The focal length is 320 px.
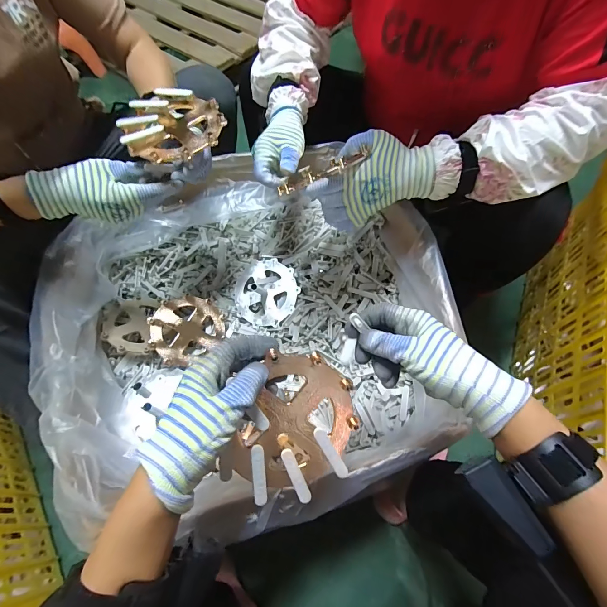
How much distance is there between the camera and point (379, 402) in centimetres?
54.7

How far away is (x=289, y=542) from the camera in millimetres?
625

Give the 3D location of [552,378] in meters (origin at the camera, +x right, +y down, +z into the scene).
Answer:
(0.436, 0.131, 0.565)

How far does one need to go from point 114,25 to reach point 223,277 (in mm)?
489

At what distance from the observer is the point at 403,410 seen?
517 millimetres

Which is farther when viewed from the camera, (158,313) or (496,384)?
(158,313)

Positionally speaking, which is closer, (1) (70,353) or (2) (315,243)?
(1) (70,353)

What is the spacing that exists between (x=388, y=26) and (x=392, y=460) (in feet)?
1.98

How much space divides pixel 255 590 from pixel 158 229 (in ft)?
2.36

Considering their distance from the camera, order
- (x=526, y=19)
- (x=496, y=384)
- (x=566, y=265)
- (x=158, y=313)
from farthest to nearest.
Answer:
1. (x=566, y=265)
2. (x=158, y=313)
3. (x=526, y=19)
4. (x=496, y=384)

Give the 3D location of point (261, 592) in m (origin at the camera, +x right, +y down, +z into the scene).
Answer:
(-0.077, 0.526, 0.588)

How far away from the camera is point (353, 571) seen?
1.988 feet

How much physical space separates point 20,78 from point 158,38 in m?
1.08

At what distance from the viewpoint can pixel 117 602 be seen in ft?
0.66

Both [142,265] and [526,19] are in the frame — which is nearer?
[526,19]

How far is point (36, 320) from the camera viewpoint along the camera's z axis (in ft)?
1.64

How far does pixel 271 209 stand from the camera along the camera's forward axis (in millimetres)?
680

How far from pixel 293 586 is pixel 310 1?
3.330 feet

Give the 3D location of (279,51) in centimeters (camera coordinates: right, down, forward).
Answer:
(-3.9, -41.8, 53.6)

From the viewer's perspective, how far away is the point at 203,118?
45.8cm

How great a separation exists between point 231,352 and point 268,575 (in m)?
0.56

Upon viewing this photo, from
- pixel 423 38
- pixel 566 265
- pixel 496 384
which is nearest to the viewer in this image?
pixel 496 384

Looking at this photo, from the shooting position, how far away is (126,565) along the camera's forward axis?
207 millimetres
